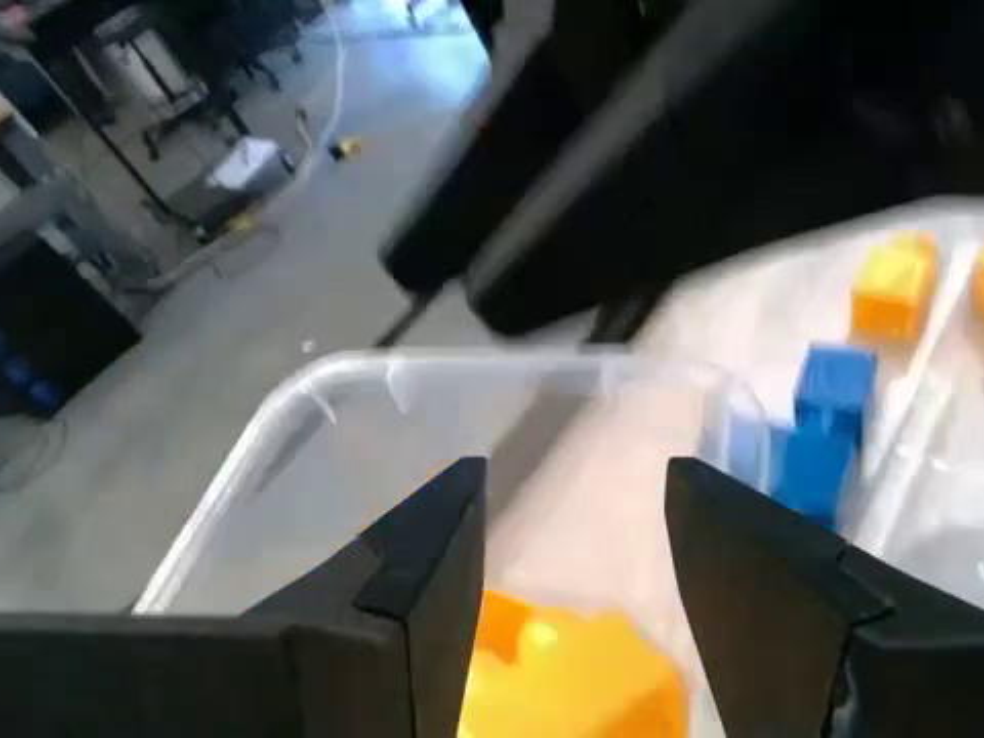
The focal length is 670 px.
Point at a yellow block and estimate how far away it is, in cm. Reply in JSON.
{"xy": [898, 273], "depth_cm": 34.9}
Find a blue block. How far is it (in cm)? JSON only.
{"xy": [835, 382], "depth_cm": 31.9}
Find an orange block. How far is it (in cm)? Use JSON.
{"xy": [585, 683], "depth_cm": 26.3}
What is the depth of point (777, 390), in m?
0.36
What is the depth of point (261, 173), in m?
2.95
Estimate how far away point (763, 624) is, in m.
0.07
